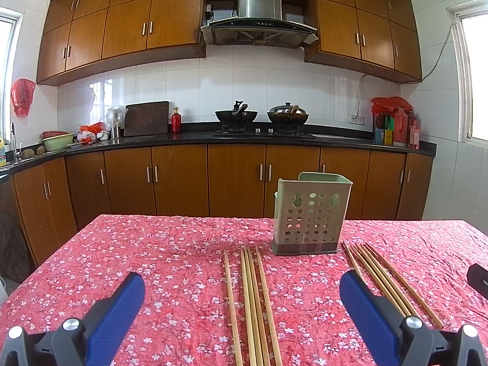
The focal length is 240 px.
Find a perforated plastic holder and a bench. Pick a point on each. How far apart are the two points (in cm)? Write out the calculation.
Perforated plastic holder: pixel (311, 213), depth ≈ 40.0 cm
Bench: pixel (153, 266), depth ≈ 38.0 cm
Offset in the image plane ≈ 29.1 cm
Depth offset = 40.0 - 38.0 = 2.0 cm
Straight-line distance = sqrt(offset in the image plane^2 + depth offset^2) = sqrt(29.1^2 + 2.0^2) = 29.2 cm
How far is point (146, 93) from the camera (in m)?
1.804
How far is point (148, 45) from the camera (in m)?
1.342
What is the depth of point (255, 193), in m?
1.595
